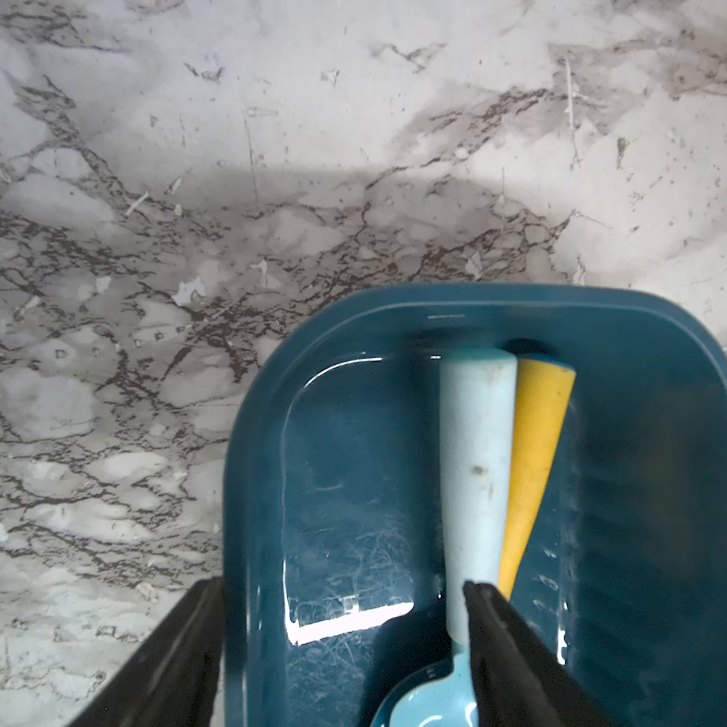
> If the gripper were to line up with the light-blue fork at (x=476, y=454), would it shift left or right?
right
> How far forward must the end effector still travel before its fingertips draw level with the light-blue fork at (x=476, y=454) (cm)? Just the number.
5.8
